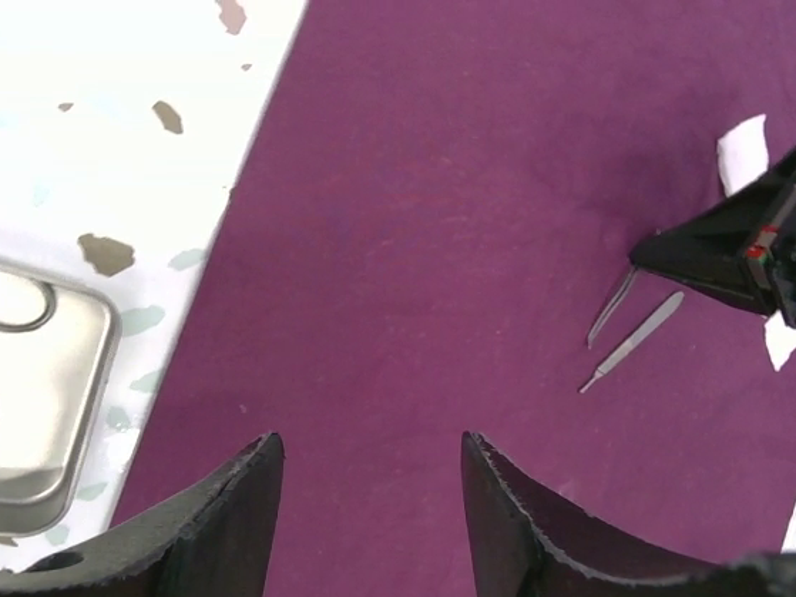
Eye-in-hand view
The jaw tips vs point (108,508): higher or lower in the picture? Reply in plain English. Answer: In the picture, the jaw tips appear higher than point (108,508).
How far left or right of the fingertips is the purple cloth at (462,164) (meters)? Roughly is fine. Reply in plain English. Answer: 0.04 m right or so.
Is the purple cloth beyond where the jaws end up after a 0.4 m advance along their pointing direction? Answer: Nope.
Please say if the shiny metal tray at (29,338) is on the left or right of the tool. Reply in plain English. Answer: My answer: left.
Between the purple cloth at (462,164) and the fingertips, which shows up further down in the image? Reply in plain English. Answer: The fingertips are further down in the image.
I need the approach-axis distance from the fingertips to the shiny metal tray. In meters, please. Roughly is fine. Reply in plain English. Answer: Around 0.06 m to go.
